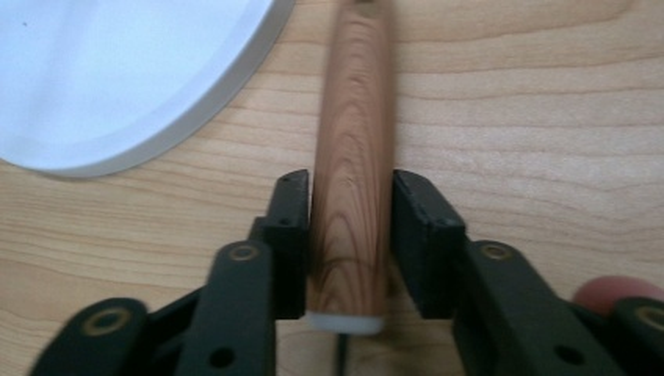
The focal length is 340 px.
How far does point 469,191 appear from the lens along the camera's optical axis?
106mm

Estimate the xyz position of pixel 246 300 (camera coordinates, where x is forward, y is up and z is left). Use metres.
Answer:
(0.058, -0.019, 0.014)

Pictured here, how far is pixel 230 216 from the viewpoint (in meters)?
0.128

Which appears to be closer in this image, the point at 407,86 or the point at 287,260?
the point at 287,260

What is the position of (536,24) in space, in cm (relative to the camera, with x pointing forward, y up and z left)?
(10.9, 5.3, -6.6)

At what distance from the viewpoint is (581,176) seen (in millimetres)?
98

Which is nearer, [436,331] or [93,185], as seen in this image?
[436,331]

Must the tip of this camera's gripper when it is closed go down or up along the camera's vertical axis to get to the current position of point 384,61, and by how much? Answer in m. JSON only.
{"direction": "up", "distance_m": 0.048}

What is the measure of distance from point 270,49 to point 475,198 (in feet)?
0.313

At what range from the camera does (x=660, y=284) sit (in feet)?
0.291

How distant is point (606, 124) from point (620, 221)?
2.8cm

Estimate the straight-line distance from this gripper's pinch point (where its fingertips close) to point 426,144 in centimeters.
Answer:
3.1

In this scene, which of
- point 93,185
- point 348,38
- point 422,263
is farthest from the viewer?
point 93,185

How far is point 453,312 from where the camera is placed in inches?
2.94

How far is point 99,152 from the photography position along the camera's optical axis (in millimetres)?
138

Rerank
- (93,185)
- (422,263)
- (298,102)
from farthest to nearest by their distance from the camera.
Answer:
1. (93,185)
2. (298,102)
3. (422,263)

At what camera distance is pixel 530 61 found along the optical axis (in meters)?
0.108

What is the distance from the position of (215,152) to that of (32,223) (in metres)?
0.100

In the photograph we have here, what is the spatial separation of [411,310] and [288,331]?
41 mm

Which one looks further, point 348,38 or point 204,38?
point 204,38

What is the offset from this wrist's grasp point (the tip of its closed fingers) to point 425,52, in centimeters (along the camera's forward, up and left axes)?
(0.6, 5.4, -2.4)

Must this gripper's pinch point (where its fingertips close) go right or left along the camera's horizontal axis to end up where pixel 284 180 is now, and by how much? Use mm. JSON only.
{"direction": "left", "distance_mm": 21}

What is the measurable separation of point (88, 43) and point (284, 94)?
100 millimetres

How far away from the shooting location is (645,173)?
0.308 ft

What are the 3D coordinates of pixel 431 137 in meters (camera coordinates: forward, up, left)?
(0.112, 0.017, -0.033)

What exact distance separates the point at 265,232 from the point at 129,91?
0.362 feet

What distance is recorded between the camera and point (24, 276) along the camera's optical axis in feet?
0.501
